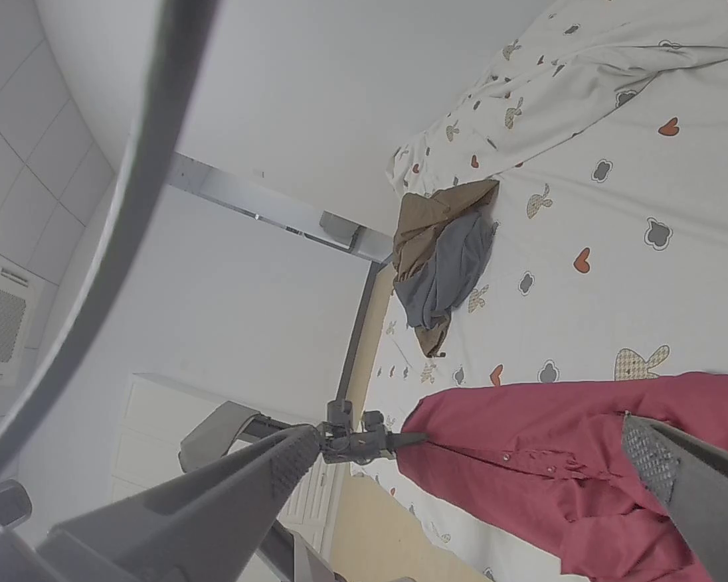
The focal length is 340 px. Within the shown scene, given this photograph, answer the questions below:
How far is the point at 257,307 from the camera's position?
348.3cm

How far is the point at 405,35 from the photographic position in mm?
1038

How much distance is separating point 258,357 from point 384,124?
8.403 feet

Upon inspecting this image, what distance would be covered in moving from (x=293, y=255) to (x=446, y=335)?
9.825ft

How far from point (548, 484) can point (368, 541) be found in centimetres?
209.2

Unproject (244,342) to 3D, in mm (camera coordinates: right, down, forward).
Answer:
(-1152, 494, 3383)

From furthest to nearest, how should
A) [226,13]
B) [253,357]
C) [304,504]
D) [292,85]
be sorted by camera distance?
[253,357] > [304,504] > [292,85] > [226,13]

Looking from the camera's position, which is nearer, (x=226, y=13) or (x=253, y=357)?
(x=226, y=13)

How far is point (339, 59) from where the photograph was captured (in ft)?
4.105

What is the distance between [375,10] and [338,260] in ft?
9.360

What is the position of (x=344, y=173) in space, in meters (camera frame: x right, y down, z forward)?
(-0.139, -0.702, 2.067)

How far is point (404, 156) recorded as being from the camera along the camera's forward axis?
1505 millimetres

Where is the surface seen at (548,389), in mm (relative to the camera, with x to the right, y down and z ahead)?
(250, 145, 430)

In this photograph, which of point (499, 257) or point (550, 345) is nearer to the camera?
point (550, 345)

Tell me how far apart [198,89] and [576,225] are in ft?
6.509

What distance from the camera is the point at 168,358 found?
318.9 centimetres

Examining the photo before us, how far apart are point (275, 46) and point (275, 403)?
2906 millimetres

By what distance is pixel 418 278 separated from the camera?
869 mm

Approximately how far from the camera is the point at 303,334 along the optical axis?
3494mm

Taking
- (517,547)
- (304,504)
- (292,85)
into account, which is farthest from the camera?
(304,504)

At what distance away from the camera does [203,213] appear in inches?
140.90

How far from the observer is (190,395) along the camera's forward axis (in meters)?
3.074

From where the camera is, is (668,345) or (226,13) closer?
(668,345)
